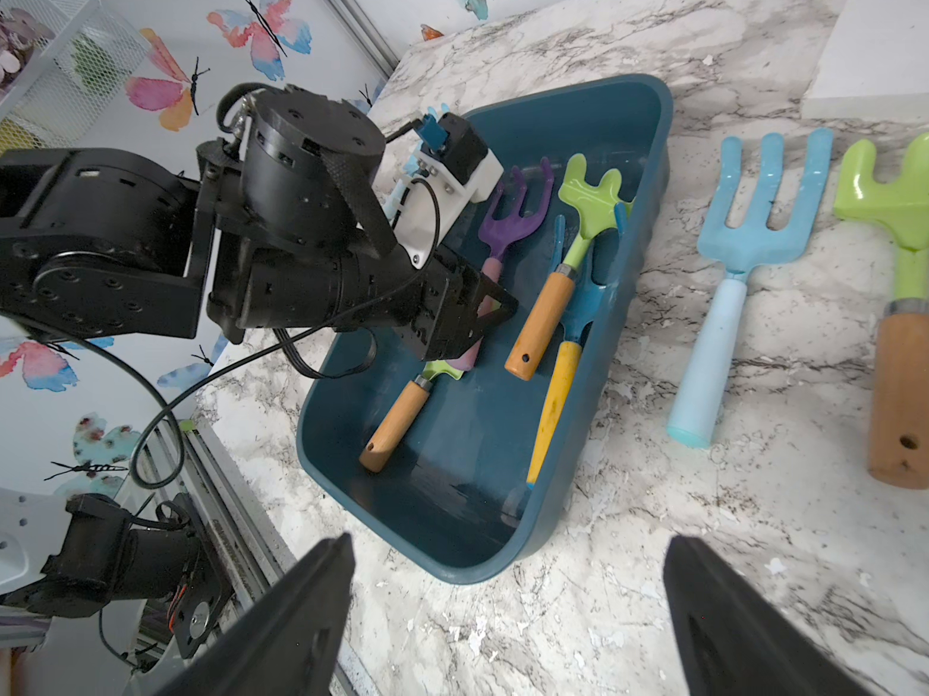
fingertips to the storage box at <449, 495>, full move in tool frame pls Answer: Left: 40 mm, down: 158 mm and forward: 167 mm.
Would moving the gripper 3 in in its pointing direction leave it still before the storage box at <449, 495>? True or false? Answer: True.
